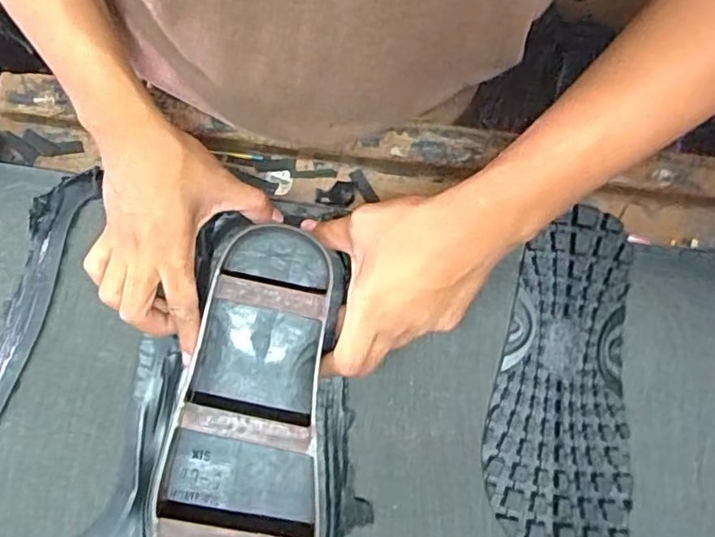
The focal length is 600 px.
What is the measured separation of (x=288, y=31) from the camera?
1.023ft

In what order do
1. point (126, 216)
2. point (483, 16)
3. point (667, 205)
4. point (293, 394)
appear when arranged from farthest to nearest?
1. point (667, 205)
2. point (293, 394)
3. point (126, 216)
4. point (483, 16)

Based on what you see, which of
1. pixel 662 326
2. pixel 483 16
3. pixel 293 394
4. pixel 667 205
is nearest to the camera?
pixel 483 16

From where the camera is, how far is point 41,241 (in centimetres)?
41.9

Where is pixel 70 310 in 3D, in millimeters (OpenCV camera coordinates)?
(-216, 30, 425)

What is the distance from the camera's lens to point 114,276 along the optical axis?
15.83 inches

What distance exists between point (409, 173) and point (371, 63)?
0.627 ft

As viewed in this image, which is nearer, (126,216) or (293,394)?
(126,216)

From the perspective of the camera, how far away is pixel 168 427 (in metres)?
0.424

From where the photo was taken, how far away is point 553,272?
0.467 metres

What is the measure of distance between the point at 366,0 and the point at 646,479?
382 mm

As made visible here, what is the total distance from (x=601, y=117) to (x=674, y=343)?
212mm

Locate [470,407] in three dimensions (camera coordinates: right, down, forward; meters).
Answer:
(0.077, 0.098, 0.457)

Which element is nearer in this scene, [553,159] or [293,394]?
[553,159]

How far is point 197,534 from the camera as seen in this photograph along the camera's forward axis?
38.1 cm

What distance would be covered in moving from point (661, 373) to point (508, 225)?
19.3cm

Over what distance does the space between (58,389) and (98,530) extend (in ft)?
0.328

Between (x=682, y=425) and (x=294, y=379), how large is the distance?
0.280 metres

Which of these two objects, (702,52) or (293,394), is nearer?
(702,52)

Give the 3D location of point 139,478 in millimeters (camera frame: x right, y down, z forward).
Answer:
(-154, 144, 413)

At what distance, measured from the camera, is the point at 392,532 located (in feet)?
1.453

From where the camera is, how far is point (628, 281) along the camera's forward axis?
47.0 cm

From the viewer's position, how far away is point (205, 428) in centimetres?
38.8
